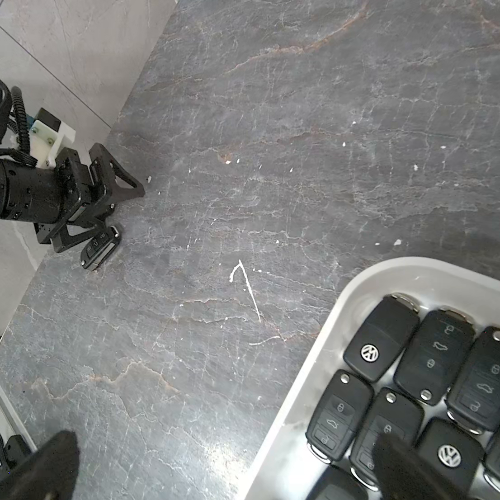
* **the car key at pixel column 379, row 340 horizontal side vs hand:** right
* **the Audi key at pixel column 485, row 392 distance along gripper axis:** 88 millimeters
* **TCP to the car key at pixel column 379, row 340 along tool axis:** 131 millimeters
